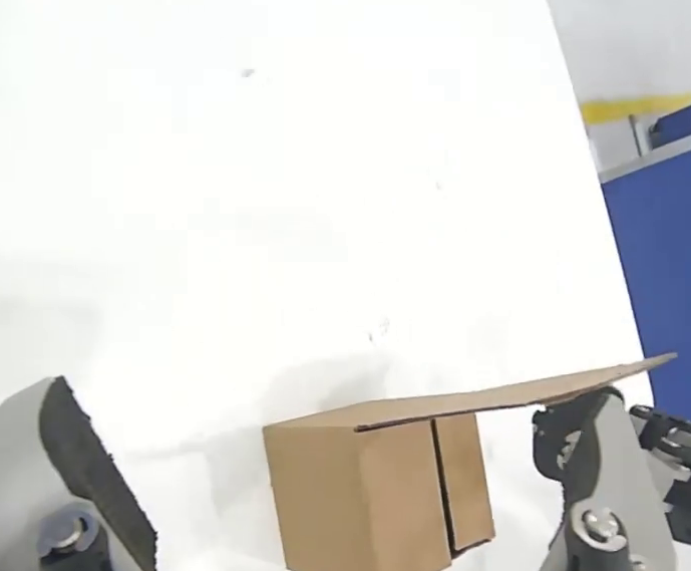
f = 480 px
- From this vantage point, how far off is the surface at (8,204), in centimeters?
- 20.8 cm
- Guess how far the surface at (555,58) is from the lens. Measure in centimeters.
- 56.3 cm
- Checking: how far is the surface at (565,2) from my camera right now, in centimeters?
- 244.4 cm
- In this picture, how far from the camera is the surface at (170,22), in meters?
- 0.278 m
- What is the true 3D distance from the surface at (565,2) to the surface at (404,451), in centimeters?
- 282.3 cm
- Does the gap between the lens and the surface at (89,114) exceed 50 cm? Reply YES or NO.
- NO
